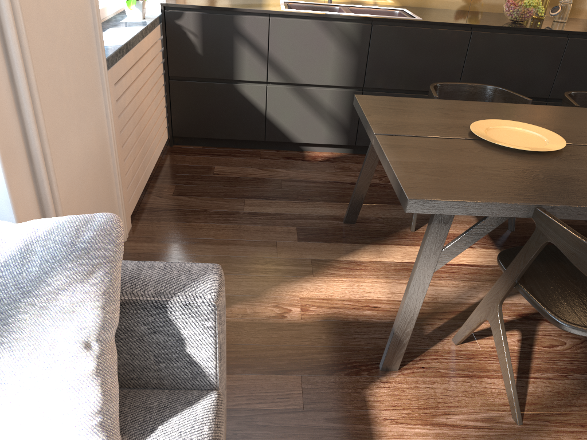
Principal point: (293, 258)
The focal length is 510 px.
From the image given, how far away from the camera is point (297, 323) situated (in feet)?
6.57

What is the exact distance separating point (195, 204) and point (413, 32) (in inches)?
68.0

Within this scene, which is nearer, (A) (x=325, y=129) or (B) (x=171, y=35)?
(B) (x=171, y=35)

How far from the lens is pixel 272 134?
3.46 metres

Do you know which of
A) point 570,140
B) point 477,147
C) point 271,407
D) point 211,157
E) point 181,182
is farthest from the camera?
point 211,157

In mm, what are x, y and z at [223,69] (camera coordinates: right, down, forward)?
(-445, -1198, 3210)

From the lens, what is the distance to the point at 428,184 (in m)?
1.55

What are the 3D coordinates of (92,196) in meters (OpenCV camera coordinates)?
(-0.78, -0.24, 1.95)

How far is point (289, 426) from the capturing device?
1586 mm

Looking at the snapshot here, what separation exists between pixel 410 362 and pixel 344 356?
24 centimetres

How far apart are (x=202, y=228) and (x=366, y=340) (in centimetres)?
107

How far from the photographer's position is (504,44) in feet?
10.5

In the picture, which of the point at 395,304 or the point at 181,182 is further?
the point at 181,182

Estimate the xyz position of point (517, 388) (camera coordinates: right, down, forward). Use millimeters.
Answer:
(789, 461, 1788)

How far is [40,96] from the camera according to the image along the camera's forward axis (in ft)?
4.82

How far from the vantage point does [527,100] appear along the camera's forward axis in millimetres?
2548

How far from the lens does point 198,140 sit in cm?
350

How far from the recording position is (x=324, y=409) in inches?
65.1

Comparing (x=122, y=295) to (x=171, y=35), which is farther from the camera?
(x=171, y=35)

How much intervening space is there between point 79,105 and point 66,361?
3.92 ft

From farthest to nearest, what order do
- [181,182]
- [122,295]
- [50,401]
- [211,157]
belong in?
1. [211,157]
2. [181,182]
3. [122,295]
4. [50,401]

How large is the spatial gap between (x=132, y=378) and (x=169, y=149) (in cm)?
254

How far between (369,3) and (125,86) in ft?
7.06
